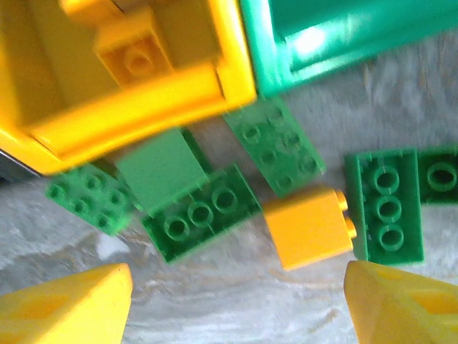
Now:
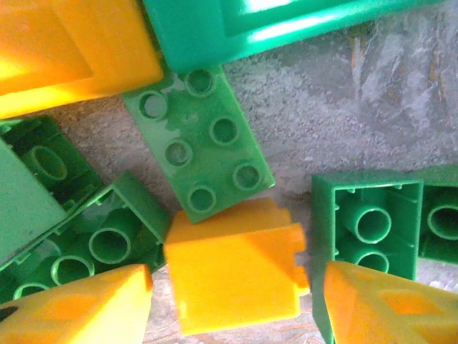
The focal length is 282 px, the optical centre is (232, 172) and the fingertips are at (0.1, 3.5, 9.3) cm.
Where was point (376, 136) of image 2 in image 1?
[386, 126]
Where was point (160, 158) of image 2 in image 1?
[254, 157]
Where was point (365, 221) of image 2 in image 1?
[382, 181]
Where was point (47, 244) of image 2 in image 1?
[189, 197]
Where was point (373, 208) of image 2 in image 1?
[386, 171]
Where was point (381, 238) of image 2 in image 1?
[394, 190]
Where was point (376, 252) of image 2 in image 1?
[392, 200]
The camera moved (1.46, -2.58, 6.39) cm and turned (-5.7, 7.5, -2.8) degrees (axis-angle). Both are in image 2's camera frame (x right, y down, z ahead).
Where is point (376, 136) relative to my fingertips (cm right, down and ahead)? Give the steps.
In image 1: (386, 126)
Lens distortion: small
Corrected for the turn = (386, 126) rotated by (5.7, -7.5, 2.8) degrees = (346, 107)
Disparity in x = 346 − 376 = -30 px
Pixels from centre = 346 − 232 = 114 px
Depth = (focal length × move right − pixels from centre × move ahead) / disparity = (282 × 1.46 − 114 × 6.39) / (-30) = (411.72 − 728.46) / (-30) = -316.74 / (-30) = 10.6 cm
Right of the camera = (x − centre x) × depth / focal length = (376 − 232) × 10.6 / 282 = 5.4 cm
Down from the camera = (y − centre y) × depth / focal length = (136 − 172) × 10.6 / 282 = -1.4 cm
Offset = (right, down, depth) − fingertips = (5.4, -1.4, 10.6) − (0.1, 3.5, 9.3) = (5.3, -4.9, 1.3) cm
If I closed now, would that point be between the fingertips? no
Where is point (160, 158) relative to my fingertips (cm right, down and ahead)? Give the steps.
In image 1: (254, 157)
Lens distortion: small
Corrected for the turn = (254, 157) rotated by (5.7, -7.5, 2.8) degrees = (218, 129)
Disparity in x = 218 − 160 = 58 px
Pixels from centre = 218 − 232 = -14 px
Depth = (focal length × move right − pixels from centre × move ahead) / disparity = (282 × 1.46 − (-14) × 6.39) / 58 = (411.72 − (-89.46)) / 58 = 501.18 / 58 = 8.6 cm
Right of the camera = (x − centre x) × depth / focal length = (160 − 232) × 8.6 / 282 = -2.2 cm
Down from the camera = (y − centre y) × depth / focal length = (158 − 172) × 8.6 / 282 = -0.4 cm
Offset = (right, down, depth) − fingertips = (-2.2, -0.4, 8.6) − (0.1, 3.5, 9.3) = (-2.3, -3.9, -0.7) cm
If I closed now, would that point be between the fingertips? no
